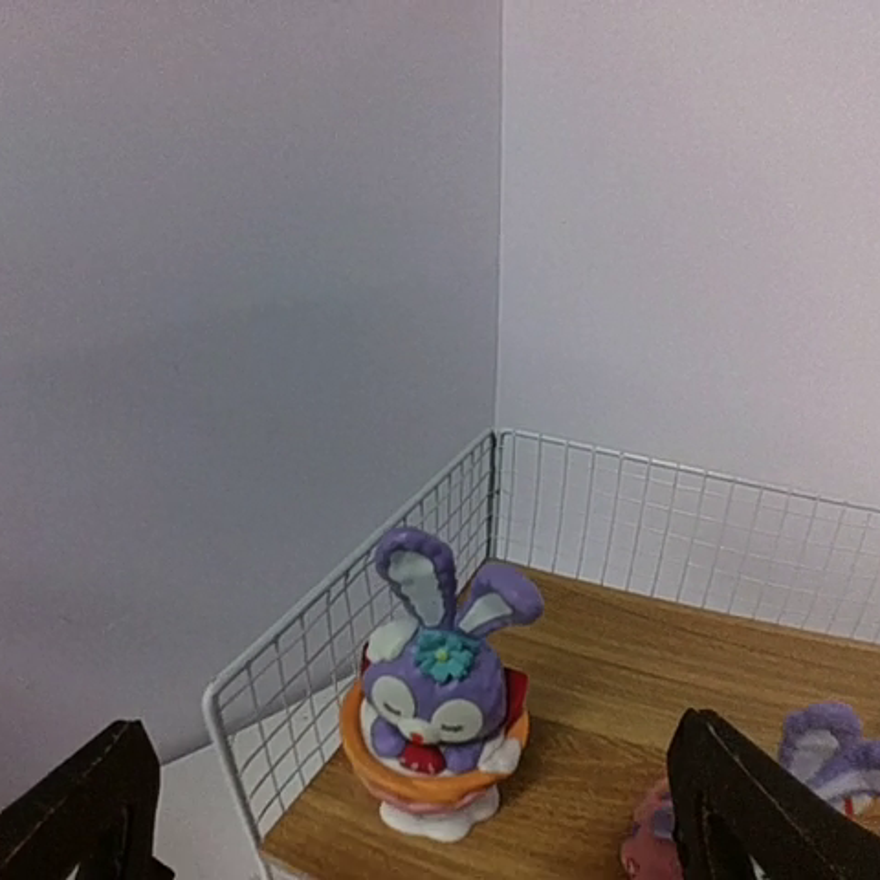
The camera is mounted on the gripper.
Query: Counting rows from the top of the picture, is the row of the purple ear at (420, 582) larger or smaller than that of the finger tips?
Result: Smaller.
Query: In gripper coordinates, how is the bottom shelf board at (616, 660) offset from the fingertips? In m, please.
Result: 0.086 m to the right, 0.102 m down and 0.116 m forward.
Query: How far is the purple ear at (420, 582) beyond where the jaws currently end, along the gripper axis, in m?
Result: 0.046 m.
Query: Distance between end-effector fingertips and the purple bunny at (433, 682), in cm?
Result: 4.9 cm.
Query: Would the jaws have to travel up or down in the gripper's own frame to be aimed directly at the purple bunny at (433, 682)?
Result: Down.
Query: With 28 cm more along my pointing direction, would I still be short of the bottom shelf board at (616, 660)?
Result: No.
